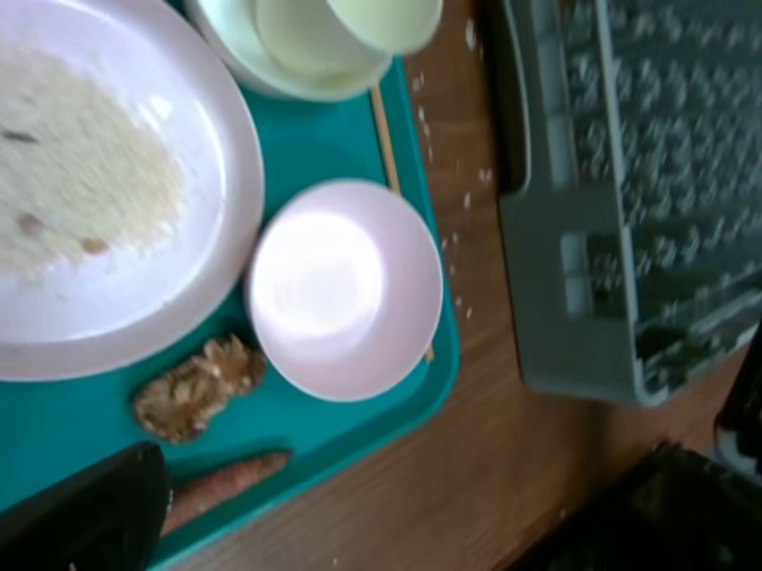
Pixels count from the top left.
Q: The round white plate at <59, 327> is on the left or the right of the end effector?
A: Left.
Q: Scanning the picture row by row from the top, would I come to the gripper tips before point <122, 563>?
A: Yes.
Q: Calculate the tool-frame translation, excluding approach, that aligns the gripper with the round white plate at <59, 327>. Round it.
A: 16 cm to the left; 5 cm down.
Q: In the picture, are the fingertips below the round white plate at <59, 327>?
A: Yes.
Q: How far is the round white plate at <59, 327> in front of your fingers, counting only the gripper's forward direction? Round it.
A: 13 cm.
